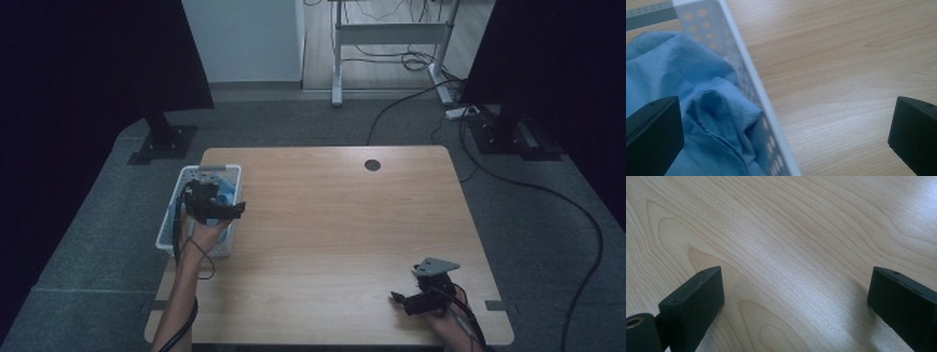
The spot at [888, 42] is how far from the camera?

281 mm

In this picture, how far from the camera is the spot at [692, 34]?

217 mm

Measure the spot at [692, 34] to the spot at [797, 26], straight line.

135 mm

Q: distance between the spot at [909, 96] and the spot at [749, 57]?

187 mm

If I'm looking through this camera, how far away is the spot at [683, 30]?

209 mm

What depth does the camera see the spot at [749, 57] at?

164 mm

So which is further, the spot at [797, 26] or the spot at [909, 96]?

The spot at [797, 26]

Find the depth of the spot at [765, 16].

292 mm

